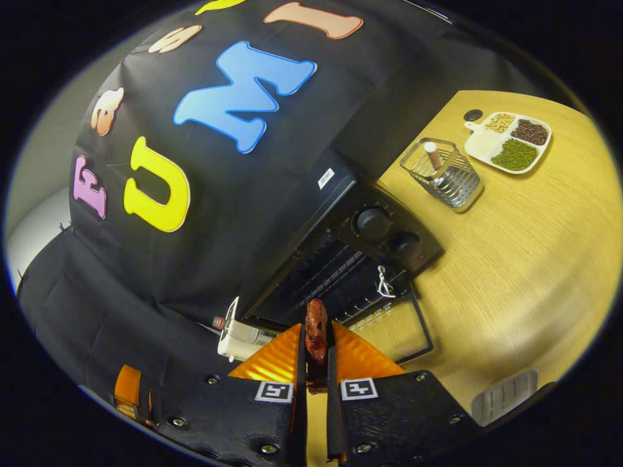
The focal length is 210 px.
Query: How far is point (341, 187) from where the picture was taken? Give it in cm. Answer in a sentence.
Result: Looking through the camera, point (341, 187) is about 21.6 cm away.
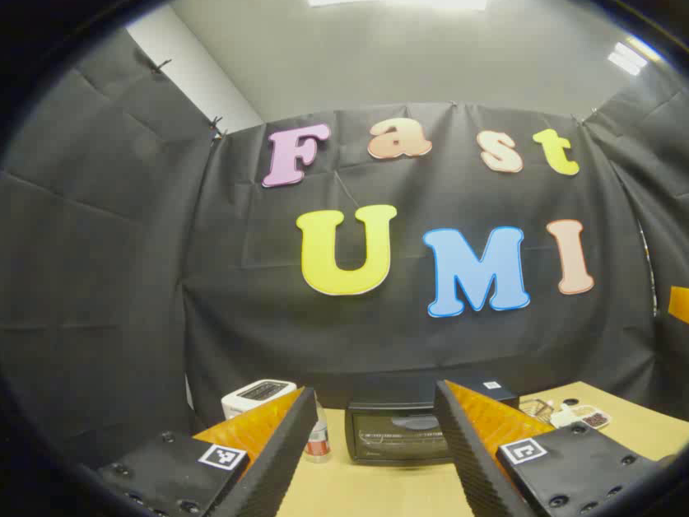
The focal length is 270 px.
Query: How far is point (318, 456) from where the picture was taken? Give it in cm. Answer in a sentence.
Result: Looking through the camera, point (318, 456) is about 43.3 cm away.
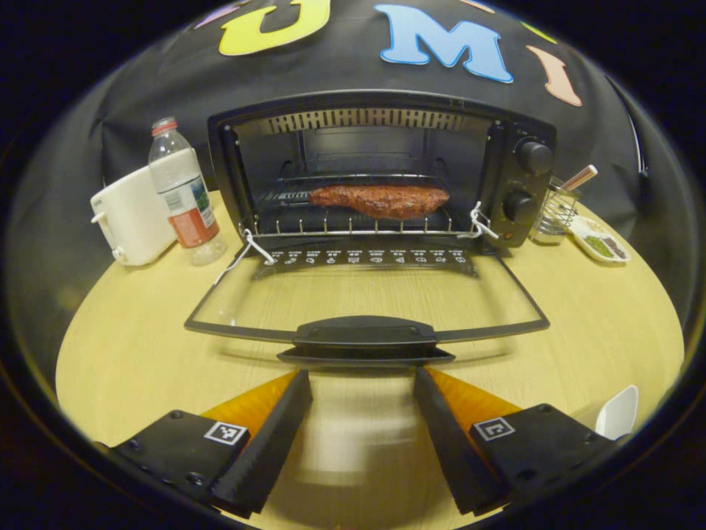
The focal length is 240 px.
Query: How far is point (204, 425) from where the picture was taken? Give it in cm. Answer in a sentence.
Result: Looking through the camera, point (204, 425) is about 5.8 cm away.
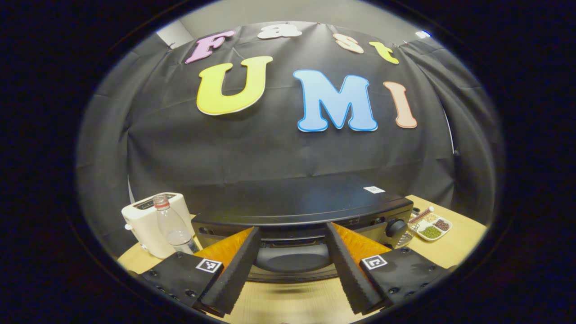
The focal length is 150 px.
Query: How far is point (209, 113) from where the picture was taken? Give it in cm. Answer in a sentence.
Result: Looking through the camera, point (209, 113) is about 46.7 cm away.
